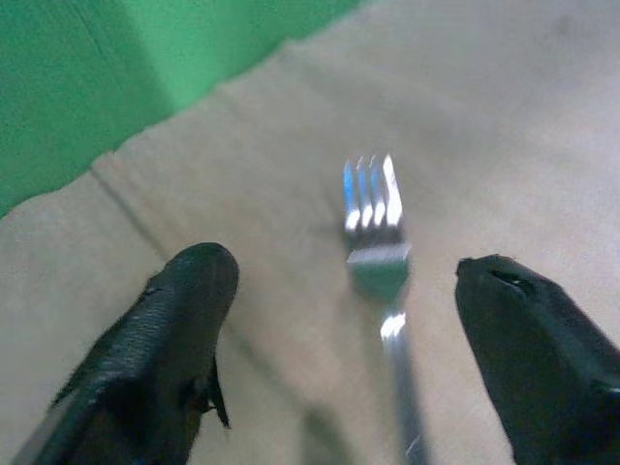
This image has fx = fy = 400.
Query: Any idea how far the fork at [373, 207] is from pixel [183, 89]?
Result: 0.160 meters.
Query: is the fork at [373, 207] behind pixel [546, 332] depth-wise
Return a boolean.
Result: True
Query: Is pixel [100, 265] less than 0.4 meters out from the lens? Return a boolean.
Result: True
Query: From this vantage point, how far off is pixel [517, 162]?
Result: 0.206 meters.
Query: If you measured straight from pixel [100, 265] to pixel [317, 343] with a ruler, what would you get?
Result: 0.134 meters.
